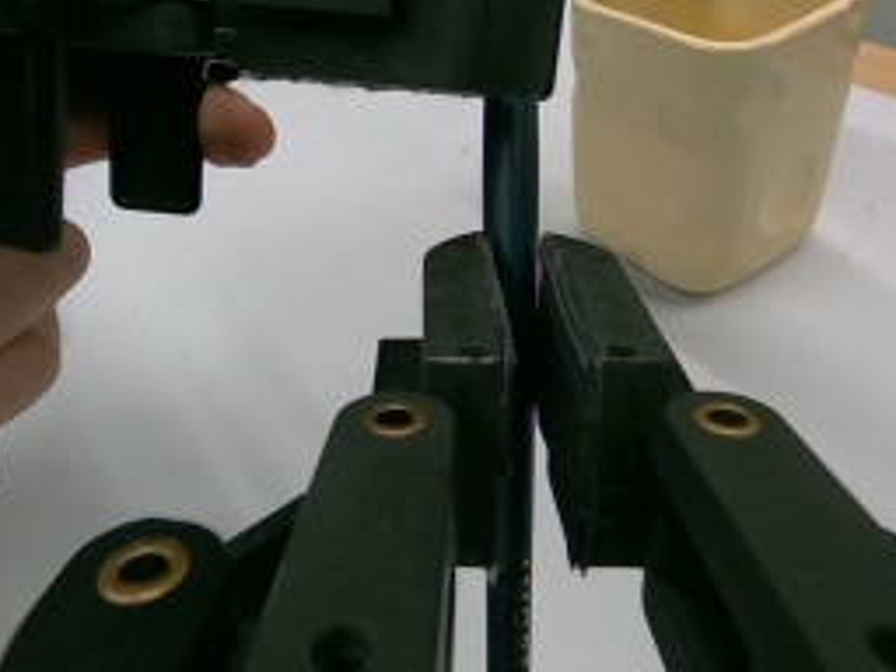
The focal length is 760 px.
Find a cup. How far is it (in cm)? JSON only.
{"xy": [666, 99], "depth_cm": 25.6}
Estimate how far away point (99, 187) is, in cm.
42.5
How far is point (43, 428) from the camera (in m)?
0.286
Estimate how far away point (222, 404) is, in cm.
28.7
